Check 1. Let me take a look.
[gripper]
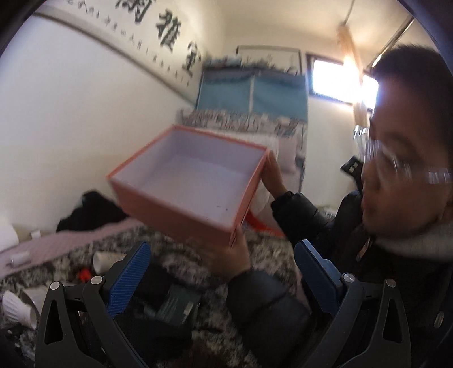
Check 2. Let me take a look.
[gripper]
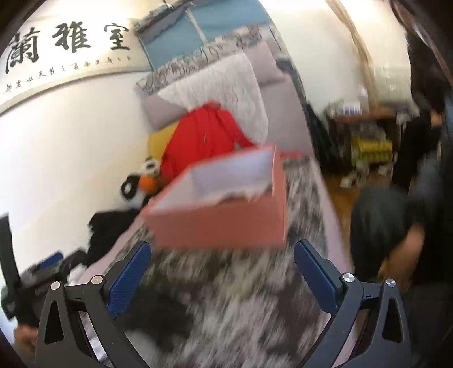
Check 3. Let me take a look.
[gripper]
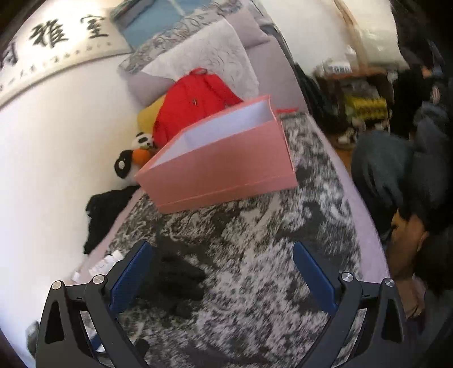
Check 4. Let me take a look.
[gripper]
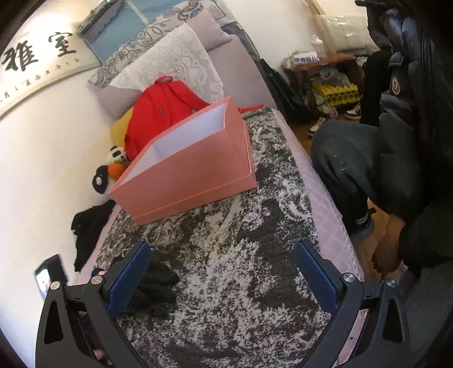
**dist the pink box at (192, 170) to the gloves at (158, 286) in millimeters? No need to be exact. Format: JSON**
{"value_mm": 221}

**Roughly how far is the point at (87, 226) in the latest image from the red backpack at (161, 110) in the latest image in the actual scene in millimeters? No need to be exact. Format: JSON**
{"value_mm": 634}

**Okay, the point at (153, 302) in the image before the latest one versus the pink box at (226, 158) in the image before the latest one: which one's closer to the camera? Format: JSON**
{"value": "point at (153, 302) in the image before the latest one"}

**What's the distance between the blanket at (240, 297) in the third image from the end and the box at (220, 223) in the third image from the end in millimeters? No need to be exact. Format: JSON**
{"value_mm": 154}

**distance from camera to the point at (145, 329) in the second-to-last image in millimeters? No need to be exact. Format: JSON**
{"value_mm": 206}

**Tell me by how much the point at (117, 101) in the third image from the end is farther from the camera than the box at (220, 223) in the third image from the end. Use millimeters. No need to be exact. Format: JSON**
{"value_mm": 489}

